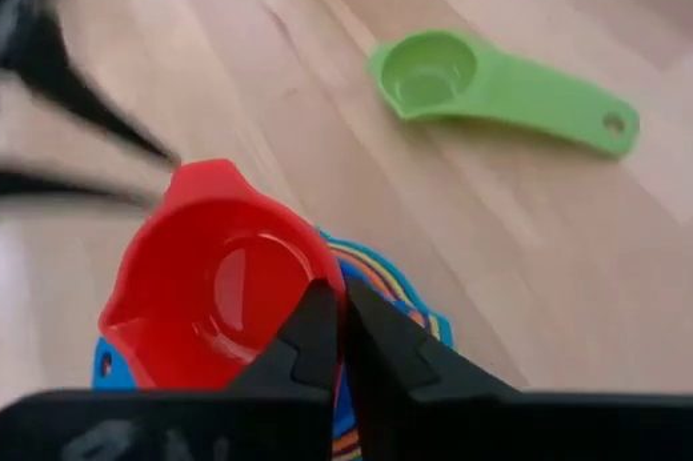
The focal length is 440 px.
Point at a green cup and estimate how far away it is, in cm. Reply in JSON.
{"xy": [499, 83], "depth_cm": 20.9}
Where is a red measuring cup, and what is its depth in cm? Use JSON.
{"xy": [221, 299], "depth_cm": 12.8}
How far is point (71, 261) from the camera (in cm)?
28.3
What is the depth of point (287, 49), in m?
0.29
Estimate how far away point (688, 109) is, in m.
0.20
